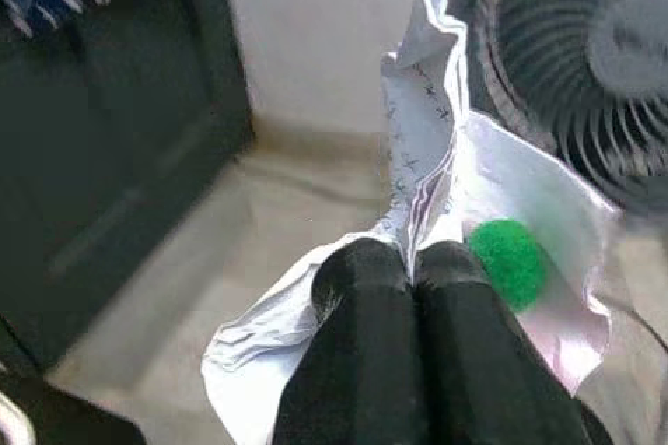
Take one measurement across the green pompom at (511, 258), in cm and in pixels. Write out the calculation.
Real span ≈ 1.9 cm
Opposite edges: (490, 222), (536, 300)
Apparent span = √((536 - 490)² + (300 - 222)²) = 91 px
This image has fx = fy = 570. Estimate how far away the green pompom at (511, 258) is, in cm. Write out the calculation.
Distance from the camera = focal length × real span / apparent span = 570 × 1.9 / 91 = 11.9 cm
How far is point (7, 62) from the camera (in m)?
0.84
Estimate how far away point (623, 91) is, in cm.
33.9
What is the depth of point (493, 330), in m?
0.07
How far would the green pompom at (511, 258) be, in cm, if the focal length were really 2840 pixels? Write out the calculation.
Distance from the camera = focal length × real span / apparent span = 2840 × 1.9 / 91 = 59.3 cm
